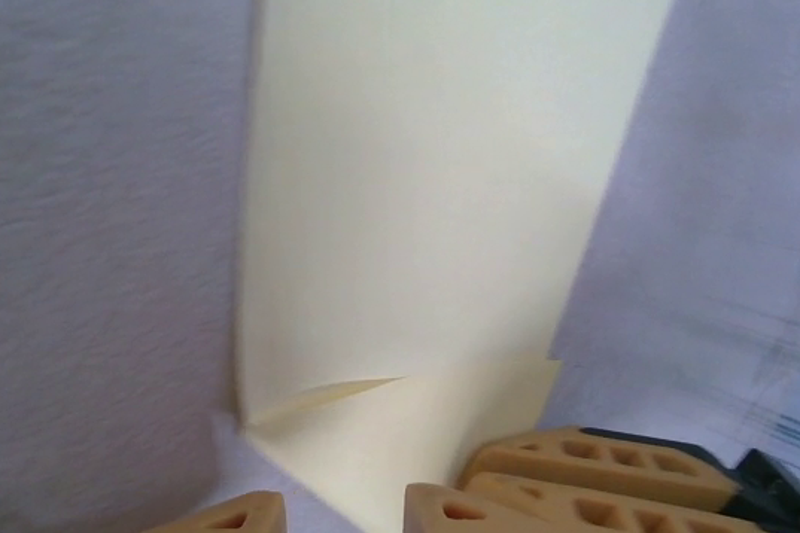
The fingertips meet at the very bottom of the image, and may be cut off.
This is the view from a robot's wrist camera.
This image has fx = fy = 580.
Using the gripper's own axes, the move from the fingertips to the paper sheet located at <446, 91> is 1.8 cm right, 6.0 cm up and 3.8 cm forward.
